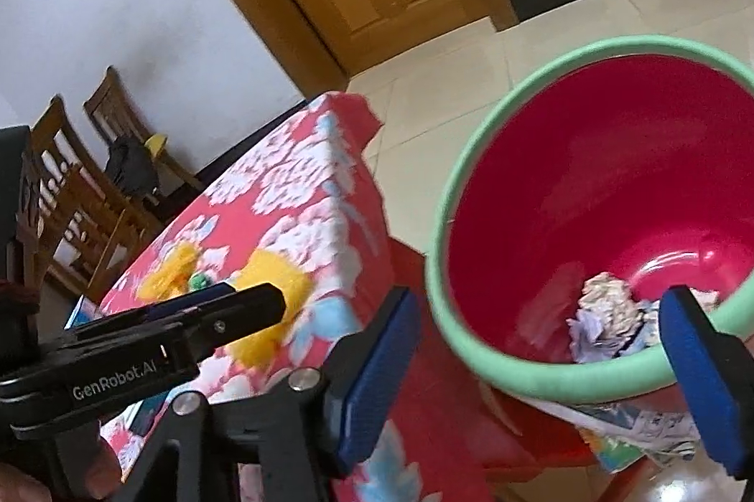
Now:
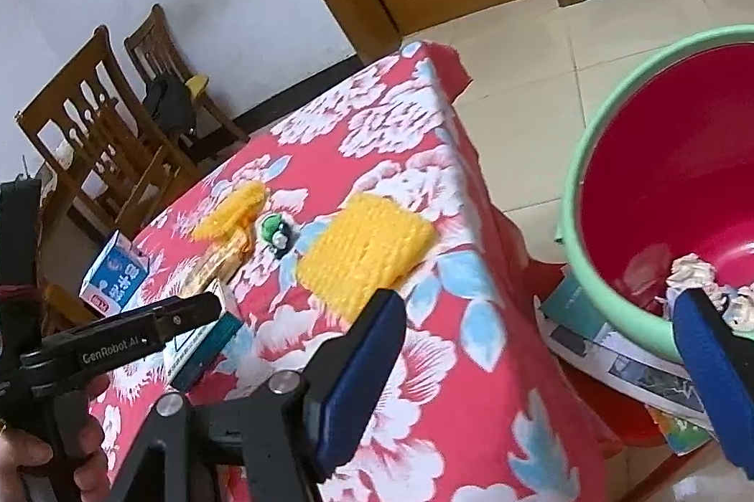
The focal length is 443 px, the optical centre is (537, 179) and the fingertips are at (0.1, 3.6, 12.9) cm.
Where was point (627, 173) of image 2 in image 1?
[511, 204]
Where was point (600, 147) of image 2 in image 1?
[471, 184]
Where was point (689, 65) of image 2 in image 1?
[556, 89]
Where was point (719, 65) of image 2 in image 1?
[588, 84]
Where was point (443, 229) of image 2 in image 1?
[318, 278]
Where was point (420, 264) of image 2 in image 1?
[300, 312]
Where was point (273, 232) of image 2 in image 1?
[198, 289]
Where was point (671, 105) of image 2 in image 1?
[546, 130]
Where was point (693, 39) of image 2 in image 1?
[559, 61]
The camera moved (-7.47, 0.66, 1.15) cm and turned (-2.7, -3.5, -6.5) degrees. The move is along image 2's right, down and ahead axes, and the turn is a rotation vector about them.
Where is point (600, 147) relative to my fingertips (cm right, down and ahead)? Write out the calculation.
Match in image 1: (471, 184)
Lens distortion: small
Corrected for the turn = (471, 184) rotated by (2.7, 3.5, 6.5) degrees = (499, 157)
Parallax in x = 499 − 600 = -101 px
Pixels from centre = 499 − 537 = -38 px
Depth = (focal length × move right − pixels from centre × move ahead) ÷ parallax = (443 × (-7.47) − (-38) × 1.15) ÷ (-101) = (-3309.21 − (-43.7)) ÷ (-101) = -3265.51 ÷ (-101) = 32.3 cm
Right of the camera = (x − centre x) × depth ÷ focal length = (600 − 537) × 32.3 ÷ 443 = 4.6 cm
Down from the camera = (y − centre y) × depth ÷ focal length = (147 − 179) × 32.3 ÷ 443 = -2.3 cm
From the fingertips = (right, down, depth) − fingertips = (4.6, -2.3, 32.3) − (0.1, 3.6, 12.9) = (4.5, -5.9, 19.4) cm
If I closed now, would that point be between the fingertips? no
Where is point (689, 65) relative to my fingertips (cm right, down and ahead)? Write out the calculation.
Match in image 1: (556, 89)
Lens distortion: too large to triangulate
Estimated depth ≈ 32.3 cm
Right of the camera ≈ 11.8 cm
Down from the camera ≈ -8.9 cm
From the fingertips = (right, down, depth) − fingertips = (11.8, -8.9, 32.3) − (0.1, 3.6, 12.9) = (11.7, -12.5, 19.4) cm
If I closed now, would that point be between the fingertips? no
